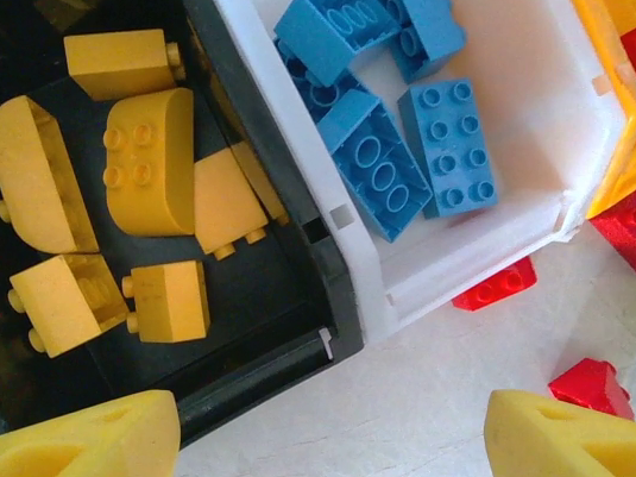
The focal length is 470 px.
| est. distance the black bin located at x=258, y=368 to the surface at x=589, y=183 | 15.8 cm |
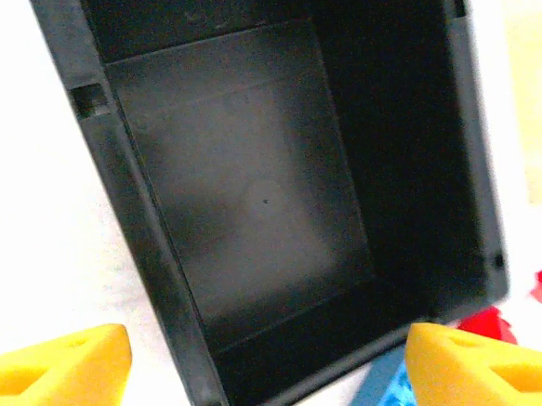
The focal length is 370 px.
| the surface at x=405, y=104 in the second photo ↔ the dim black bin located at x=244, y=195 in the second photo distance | 8.1 cm |
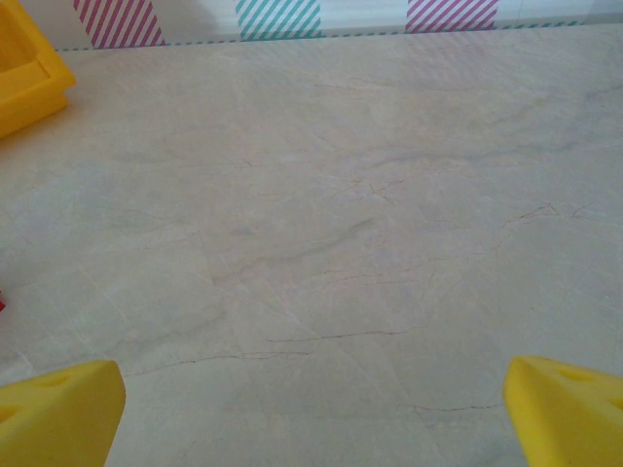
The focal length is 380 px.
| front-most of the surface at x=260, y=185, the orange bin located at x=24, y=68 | the surface at x=260, y=185 |
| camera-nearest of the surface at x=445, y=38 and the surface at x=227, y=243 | the surface at x=227, y=243 |
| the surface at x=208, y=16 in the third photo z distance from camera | 39.9 cm |
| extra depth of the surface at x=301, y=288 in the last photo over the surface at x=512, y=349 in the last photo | 2.9 cm |
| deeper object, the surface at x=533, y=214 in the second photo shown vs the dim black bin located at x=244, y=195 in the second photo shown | the surface at x=533, y=214 in the second photo shown |
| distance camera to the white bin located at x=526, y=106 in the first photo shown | 20.8 cm |
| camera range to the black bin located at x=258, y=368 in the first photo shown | 18.4 cm |
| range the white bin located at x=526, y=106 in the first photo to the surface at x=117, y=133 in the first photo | 17.9 cm |
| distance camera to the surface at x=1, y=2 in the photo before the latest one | 13.4 cm |
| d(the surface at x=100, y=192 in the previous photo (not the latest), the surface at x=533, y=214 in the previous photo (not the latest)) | 25.1 cm |
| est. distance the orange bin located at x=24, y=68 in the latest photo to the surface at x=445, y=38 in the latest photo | 35.8 cm |
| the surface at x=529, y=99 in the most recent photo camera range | 28.6 cm |
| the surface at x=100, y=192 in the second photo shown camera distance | 15.5 cm |
